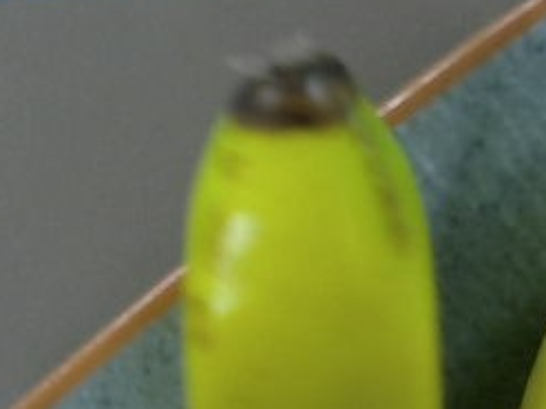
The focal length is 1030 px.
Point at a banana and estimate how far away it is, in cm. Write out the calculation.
Location: (315, 387)
Edge pixels: (183, 340), (439, 331)
Span in the image = sqrt((439 - 183)^2 + (340 - 331)^2) = 256 px
True span ≈ 3.7 cm
Distance from the camera = focal length * true span / span in the image = 1030 * 3.7 / 256 = 14.9 cm
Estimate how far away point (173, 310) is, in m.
0.177
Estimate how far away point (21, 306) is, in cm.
23.6
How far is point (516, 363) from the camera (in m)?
0.170
